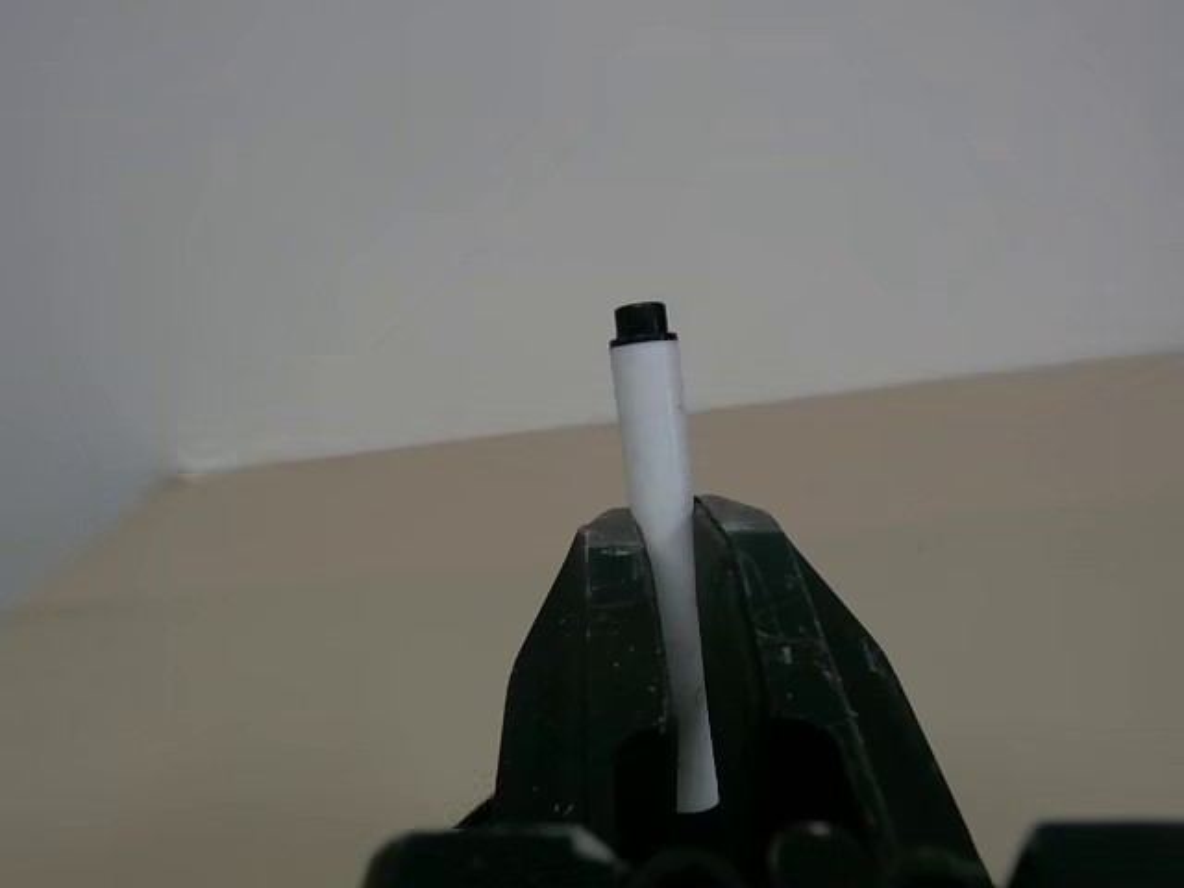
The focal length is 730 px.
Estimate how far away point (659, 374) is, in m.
0.09
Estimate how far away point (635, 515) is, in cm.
9.3
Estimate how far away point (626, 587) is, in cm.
7.3
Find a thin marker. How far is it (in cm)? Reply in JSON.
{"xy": [648, 378], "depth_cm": 9.3}
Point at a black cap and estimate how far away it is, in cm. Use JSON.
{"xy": [642, 319], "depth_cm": 9.4}
